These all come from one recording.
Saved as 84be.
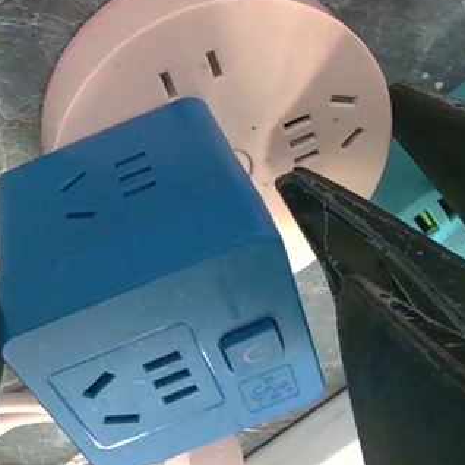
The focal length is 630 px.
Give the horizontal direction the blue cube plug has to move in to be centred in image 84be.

Right

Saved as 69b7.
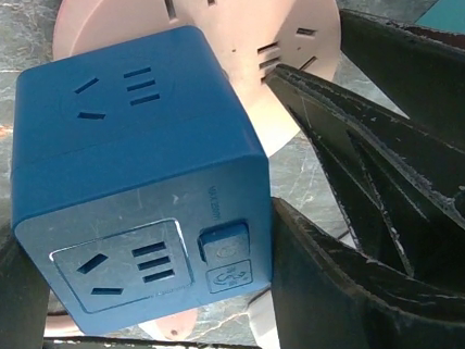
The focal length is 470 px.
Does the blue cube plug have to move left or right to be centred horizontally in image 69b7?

Right

